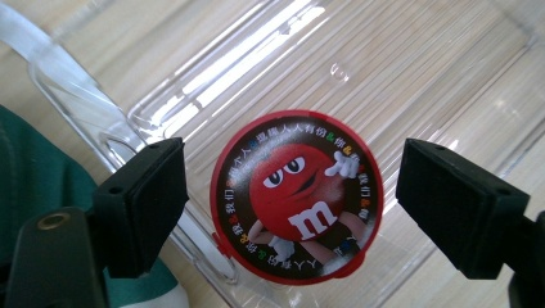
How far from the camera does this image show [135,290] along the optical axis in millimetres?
140

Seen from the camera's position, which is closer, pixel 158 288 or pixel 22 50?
pixel 158 288

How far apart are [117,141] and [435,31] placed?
0.768 feet

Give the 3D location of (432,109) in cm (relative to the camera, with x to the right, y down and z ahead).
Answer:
(11.1, -3.1, 19.2)

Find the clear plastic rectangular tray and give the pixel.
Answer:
(450, 77)

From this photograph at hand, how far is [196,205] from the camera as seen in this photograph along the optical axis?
0.587 ft

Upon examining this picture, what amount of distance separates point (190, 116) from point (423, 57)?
16.8 centimetres

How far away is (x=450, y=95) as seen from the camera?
19.4 centimetres

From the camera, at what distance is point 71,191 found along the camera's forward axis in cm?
14.5

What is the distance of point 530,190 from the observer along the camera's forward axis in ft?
0.61

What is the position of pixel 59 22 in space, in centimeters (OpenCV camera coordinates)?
(-14.9, -9.3, 19.4)

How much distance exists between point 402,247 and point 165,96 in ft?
0.61

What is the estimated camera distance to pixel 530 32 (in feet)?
0.67

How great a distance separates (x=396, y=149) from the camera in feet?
0.61

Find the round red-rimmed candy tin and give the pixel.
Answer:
(296, 196)

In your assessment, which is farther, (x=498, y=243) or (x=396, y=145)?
(x=396, y=145)

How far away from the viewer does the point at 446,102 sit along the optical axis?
0.633 feet

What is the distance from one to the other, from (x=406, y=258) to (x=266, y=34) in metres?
0.18

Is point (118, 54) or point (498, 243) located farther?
point (118, 54)
